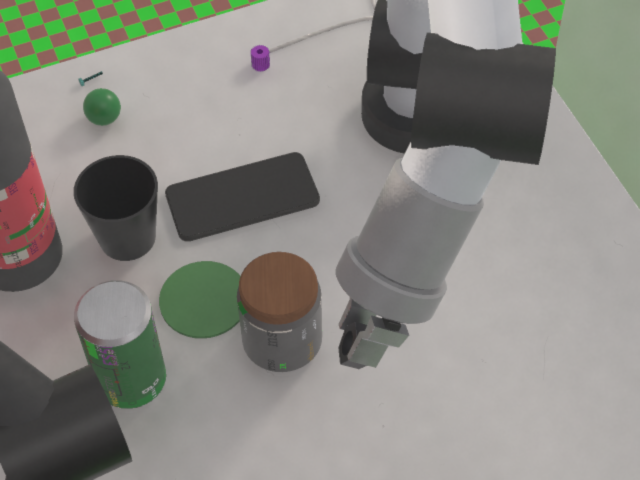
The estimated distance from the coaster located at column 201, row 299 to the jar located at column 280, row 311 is 0.145 metres.
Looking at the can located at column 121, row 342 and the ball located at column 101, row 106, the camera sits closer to the can.
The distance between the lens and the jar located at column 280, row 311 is 1.089 metres.
